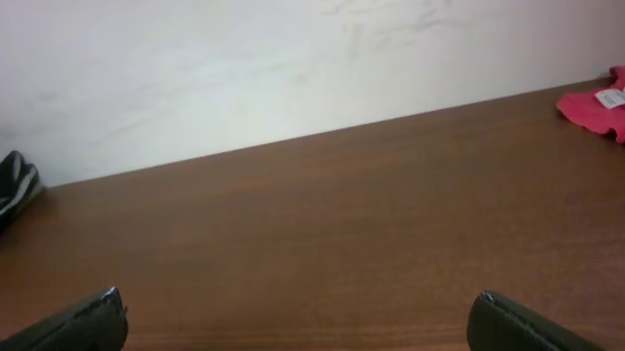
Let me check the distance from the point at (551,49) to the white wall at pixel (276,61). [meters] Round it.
About 0.41 m.

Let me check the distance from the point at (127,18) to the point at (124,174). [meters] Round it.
About 0.29 m.

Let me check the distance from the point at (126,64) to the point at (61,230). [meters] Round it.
About 0.29 m.

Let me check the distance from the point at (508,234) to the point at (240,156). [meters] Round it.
About 0.43 m.

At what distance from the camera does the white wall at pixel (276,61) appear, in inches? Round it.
It's about 23 in away.

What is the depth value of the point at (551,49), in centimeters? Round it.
I'd say 55 cm.

